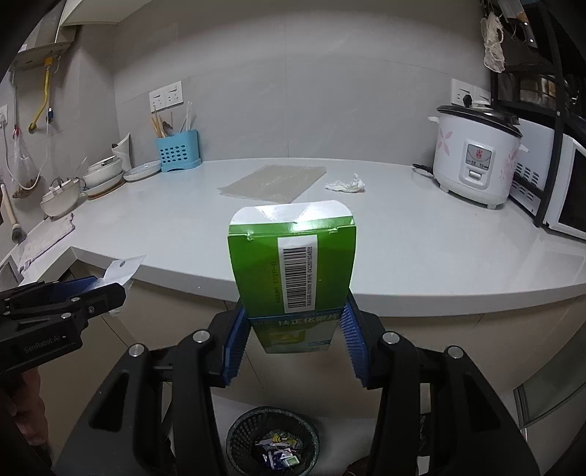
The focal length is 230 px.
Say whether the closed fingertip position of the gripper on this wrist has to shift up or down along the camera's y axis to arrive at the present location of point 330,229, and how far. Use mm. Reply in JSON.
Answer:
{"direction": "up", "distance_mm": 40}

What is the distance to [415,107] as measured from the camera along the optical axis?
0.523 m

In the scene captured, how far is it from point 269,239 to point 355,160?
0.656 metres

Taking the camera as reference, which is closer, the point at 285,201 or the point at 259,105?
the point at 285,201

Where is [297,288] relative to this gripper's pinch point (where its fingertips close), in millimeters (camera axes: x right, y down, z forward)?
(-1, -16, -41)

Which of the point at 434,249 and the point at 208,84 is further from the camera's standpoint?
the point at 208,84

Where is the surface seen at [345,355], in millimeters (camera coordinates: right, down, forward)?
(75, 188, 323)

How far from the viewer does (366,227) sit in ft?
1.064

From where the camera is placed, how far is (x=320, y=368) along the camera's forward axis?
0.366 metres

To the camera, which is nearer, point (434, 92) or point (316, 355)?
point (316, 355)

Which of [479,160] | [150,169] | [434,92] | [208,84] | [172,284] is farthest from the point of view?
[150,169]

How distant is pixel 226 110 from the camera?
62.2cm

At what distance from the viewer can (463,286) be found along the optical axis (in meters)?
0.210

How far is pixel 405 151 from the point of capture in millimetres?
606

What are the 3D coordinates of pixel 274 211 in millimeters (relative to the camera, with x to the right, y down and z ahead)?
(-9, -10, 81)

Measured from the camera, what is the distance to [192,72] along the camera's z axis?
1.797 ft

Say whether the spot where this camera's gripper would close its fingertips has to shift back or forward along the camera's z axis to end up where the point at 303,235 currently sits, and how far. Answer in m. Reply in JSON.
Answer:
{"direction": "back", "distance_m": 0.053}

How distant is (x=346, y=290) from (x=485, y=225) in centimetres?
41.9

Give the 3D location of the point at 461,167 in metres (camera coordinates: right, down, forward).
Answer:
(0.352, -0.154, 0.377)

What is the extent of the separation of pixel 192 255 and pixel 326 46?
0.645m

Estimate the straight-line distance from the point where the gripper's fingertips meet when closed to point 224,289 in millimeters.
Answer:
152

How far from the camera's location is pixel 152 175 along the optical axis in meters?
0.670

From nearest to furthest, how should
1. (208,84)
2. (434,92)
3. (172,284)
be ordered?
(172,284) < (434,92) < (208,84)

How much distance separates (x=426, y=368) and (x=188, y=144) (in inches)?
30.96

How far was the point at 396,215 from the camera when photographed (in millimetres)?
358

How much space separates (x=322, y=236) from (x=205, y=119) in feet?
2.525

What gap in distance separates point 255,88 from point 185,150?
0.301m
